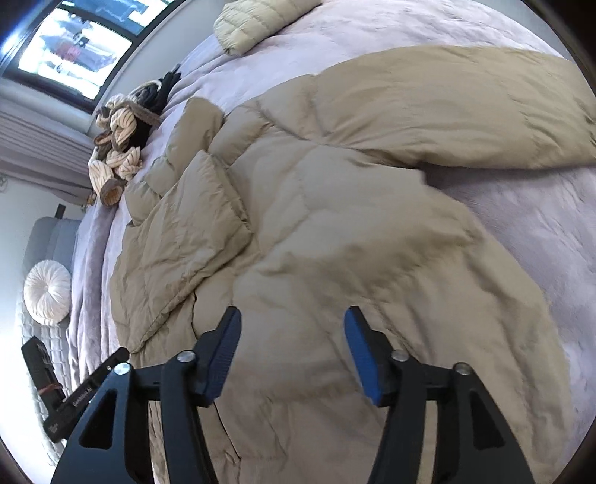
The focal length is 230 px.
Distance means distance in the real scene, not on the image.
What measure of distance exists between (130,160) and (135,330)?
506 millimetres

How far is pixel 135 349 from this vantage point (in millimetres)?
292

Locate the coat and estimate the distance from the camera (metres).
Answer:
[372, 208], 0.133 metres

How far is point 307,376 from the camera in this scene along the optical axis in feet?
0.466

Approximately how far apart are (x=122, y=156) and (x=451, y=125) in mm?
876

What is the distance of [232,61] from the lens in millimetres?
408

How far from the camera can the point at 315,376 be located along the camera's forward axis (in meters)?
0.139

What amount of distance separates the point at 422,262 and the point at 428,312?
0.029m

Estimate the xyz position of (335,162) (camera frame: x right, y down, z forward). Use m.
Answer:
(0.031, -0.068, 0.159)

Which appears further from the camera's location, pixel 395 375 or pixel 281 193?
pixel 281 193

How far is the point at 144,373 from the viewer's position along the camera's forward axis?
6.6 centimetres

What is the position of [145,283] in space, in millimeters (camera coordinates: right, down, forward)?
(-210, 42, 278)

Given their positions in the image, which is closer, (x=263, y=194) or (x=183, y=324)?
(x=263, y=194)

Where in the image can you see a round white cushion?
[48, 293]

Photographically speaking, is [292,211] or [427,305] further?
[292,211]

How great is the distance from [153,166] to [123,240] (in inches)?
6.26

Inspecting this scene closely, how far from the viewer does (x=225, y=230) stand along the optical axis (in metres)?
0.203

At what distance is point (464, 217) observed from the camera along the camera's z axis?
0.350ft

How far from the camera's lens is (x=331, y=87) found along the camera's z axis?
0.565 feet
